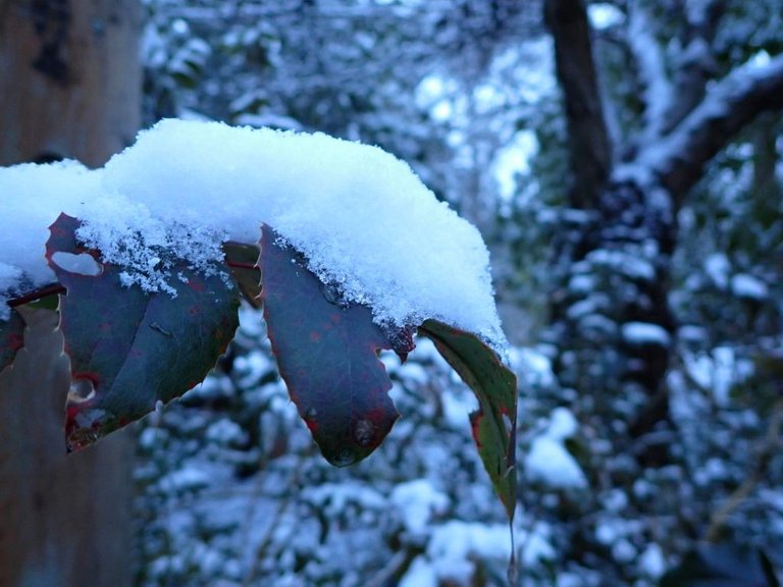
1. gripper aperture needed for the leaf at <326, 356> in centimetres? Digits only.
2.5
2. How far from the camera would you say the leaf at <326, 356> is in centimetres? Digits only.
20.5
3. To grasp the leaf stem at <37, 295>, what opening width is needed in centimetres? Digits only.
0.2
